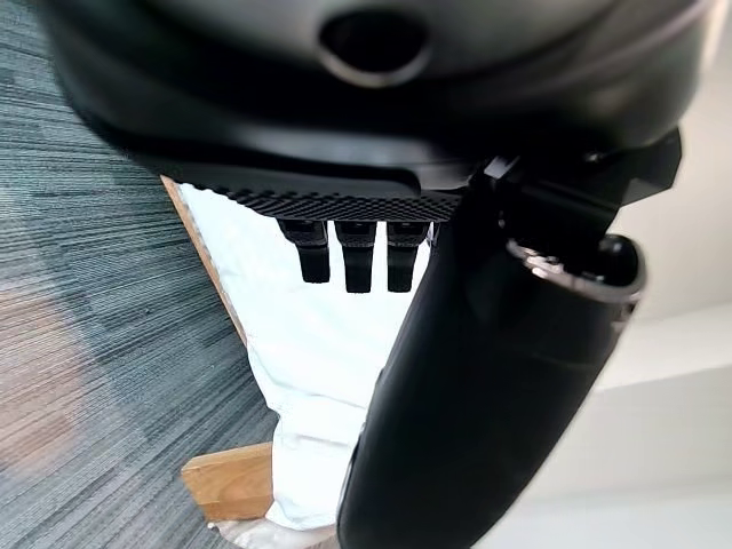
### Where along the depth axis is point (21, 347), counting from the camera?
54.5 cm

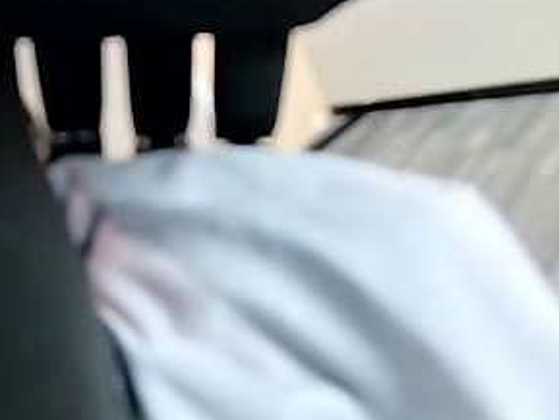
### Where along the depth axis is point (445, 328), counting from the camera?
11.7 cm

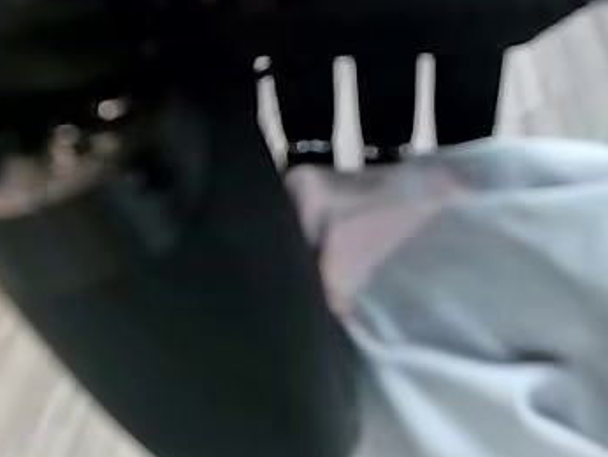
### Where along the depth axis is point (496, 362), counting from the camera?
10.6 cm

